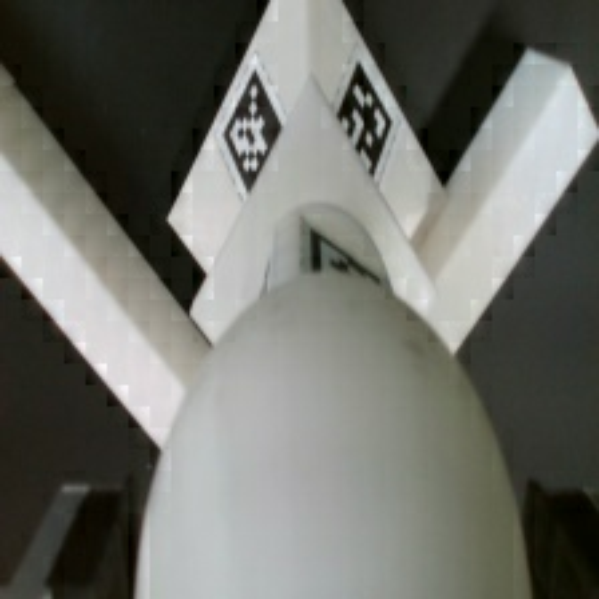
### From the camera, how far is the spot at pixel <4, 161>?
5.9 in

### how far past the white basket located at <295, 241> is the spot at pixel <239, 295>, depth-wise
not in frame

### How far off is the spot at pixel <14, 169> from whoever took this picture?
6.0 in

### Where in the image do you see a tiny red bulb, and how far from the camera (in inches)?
not found

